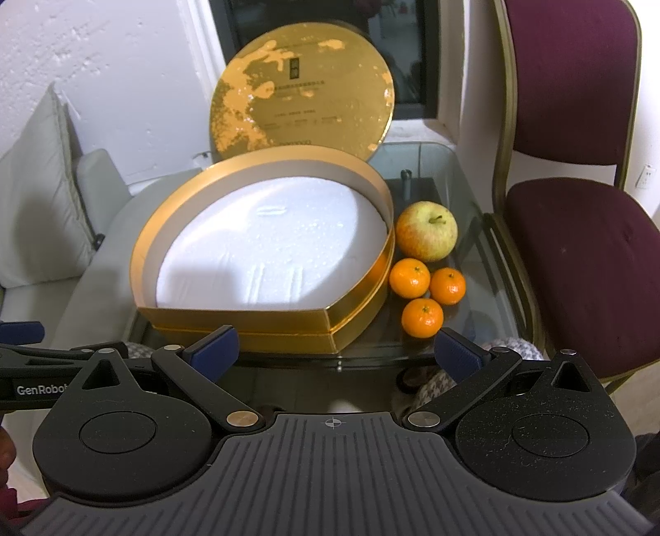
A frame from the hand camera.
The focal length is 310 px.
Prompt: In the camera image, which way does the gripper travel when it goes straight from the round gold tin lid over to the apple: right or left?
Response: right

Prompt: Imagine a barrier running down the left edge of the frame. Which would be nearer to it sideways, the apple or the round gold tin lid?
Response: the round gold tin lid

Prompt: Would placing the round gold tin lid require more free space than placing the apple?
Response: yes

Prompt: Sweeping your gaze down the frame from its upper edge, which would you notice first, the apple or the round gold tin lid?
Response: the round gold tin lid

